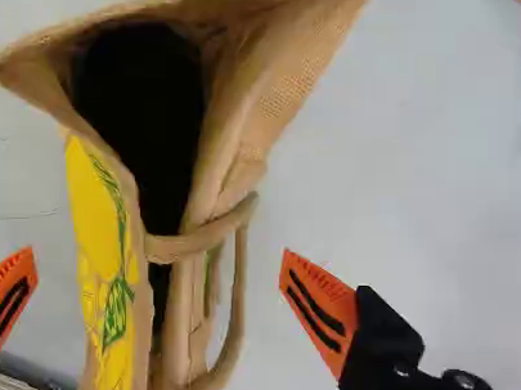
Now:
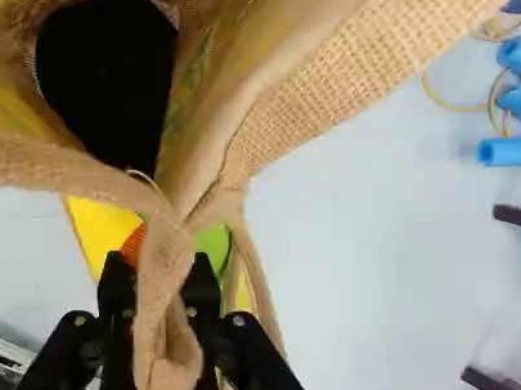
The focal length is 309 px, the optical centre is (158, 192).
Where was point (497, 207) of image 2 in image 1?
out of view
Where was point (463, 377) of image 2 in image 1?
out of view
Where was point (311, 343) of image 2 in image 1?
hidden
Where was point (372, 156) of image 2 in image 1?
[461, 144]
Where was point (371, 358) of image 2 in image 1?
hidden
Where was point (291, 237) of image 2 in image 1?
[343, 248]
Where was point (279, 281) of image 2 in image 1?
hidden
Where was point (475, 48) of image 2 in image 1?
out of view
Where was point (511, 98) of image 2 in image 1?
out of view
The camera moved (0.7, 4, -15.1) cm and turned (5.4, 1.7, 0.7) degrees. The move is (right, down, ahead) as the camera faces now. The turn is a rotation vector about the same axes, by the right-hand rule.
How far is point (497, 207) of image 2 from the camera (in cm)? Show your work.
Same point in image 1: out of view, so can't triangulate
Depth ≈ 67.3 cm
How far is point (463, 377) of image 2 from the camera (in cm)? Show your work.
Same point in image 1: out of view, so can't triangulate
Depth ≈ 75.5 cm
